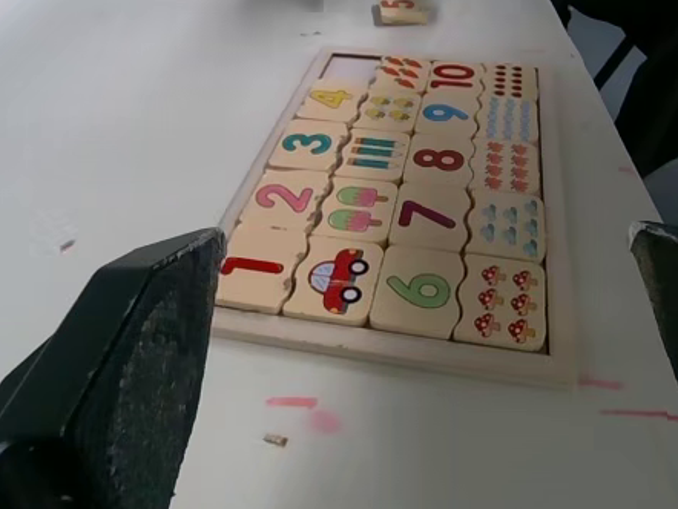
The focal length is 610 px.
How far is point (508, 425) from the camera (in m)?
0.167
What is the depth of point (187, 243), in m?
0.090
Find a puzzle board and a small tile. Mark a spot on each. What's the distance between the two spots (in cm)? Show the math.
Puzzle board: pixel (394, 215), depth ≈ 23.0 cm
Small tile: pixel (261, 259), depth ≈ 21.2 cm
Difference in the image plane ≈ 5.0 cm
Depth difference = 23.0 − 21.2 = 1.8 cm
Total distance = √(difference in the image plane² + depth difference²) = √(5.0² + 1.8²) = 5.3 cm
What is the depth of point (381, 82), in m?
0.311
